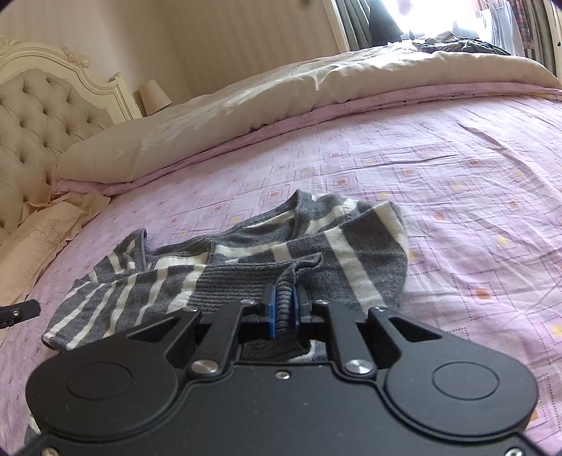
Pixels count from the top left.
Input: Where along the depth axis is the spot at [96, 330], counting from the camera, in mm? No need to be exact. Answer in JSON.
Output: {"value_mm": 188}
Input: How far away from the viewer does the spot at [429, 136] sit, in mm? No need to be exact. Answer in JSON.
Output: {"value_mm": 315}
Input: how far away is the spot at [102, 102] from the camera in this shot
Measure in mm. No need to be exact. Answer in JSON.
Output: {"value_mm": 1085}
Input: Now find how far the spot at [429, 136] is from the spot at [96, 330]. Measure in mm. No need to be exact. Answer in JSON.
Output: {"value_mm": 466}
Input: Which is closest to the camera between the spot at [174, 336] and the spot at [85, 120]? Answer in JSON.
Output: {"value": "spot at [174, 336]"}
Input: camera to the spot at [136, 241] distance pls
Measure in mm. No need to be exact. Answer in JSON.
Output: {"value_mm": 302}
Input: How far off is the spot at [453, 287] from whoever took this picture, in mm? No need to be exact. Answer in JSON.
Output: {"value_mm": 136}
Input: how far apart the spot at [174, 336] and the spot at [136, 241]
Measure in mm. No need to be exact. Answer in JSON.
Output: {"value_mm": 282}
